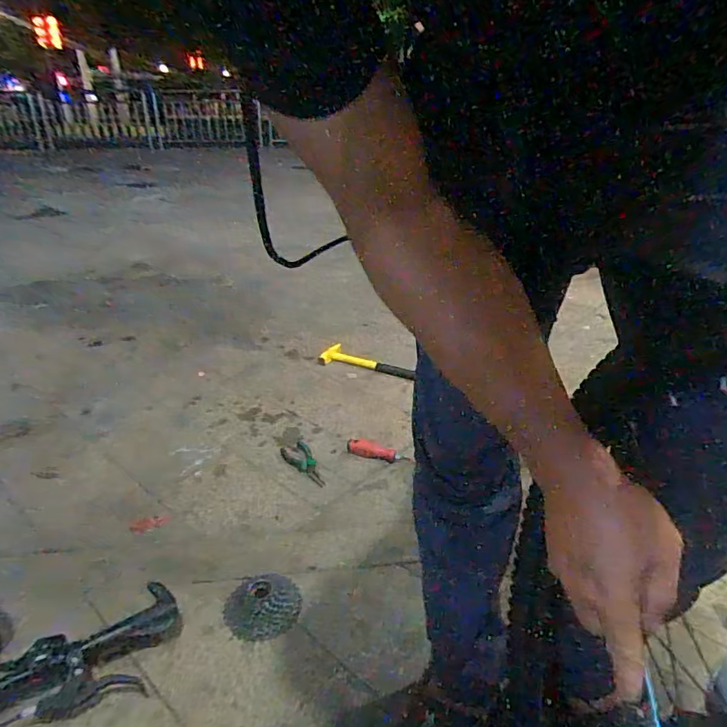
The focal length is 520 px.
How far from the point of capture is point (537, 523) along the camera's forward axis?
0.614 metres

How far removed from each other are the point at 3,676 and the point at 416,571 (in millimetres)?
588

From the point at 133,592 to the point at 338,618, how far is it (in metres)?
0.325

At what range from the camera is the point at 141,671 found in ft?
2.347

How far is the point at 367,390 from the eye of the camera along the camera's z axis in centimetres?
140.3

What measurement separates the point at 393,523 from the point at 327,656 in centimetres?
27.7

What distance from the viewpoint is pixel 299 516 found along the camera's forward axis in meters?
0.998

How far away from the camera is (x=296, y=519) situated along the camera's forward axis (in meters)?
0.989

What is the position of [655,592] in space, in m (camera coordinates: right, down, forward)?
(0.179, 0.140, 0.321)

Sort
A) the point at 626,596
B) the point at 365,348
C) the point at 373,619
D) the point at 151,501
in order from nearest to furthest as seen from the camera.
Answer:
the point at 626,596 → the point at 373,619 → the point at 151,501 → the point at 365,348

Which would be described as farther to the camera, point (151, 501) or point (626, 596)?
point (151, 501)

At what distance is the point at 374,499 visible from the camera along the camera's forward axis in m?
1.035

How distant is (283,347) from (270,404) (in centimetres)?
36.7

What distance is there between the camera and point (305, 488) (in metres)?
1.070

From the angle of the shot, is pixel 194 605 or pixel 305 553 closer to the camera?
pixel 194 605

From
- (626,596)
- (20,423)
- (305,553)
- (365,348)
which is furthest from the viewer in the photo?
(365,348)

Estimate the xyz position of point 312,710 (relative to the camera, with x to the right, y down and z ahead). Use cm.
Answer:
(-6.6, 45.4, 68.3)

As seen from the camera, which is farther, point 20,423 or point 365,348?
point 365,348

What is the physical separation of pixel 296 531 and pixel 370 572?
16.2 centimetres

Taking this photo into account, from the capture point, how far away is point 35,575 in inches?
34.41

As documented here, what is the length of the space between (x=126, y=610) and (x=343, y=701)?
35.6cm

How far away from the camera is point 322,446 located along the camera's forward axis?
3.910 ft

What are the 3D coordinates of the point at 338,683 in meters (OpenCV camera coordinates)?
(-0.034, 0.436, 0.711)
